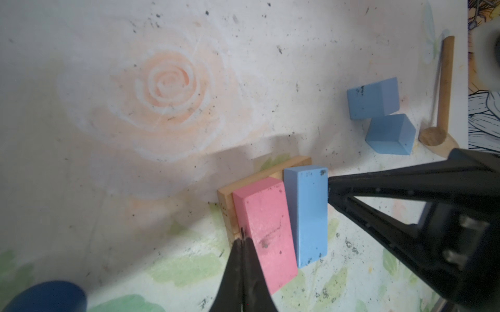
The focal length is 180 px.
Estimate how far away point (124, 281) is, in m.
0.095
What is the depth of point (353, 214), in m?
0.126
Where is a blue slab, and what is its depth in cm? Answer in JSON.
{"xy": [374, 100], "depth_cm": 15.8}
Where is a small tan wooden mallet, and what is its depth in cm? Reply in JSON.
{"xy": [435, 137], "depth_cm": 24.2}
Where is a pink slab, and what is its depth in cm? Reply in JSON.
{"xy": [261, 206], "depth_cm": 9.8}
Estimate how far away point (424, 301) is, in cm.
29.0
